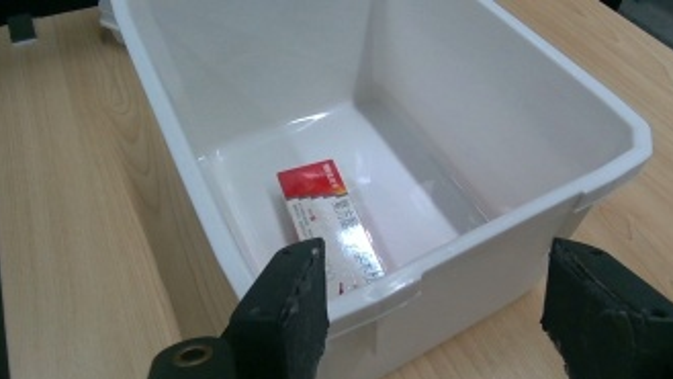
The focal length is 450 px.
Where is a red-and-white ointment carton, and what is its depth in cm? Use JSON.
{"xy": [324, 216], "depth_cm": 28.2}
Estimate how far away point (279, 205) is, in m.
0.318
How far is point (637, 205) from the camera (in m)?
0.332
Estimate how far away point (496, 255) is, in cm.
18.2
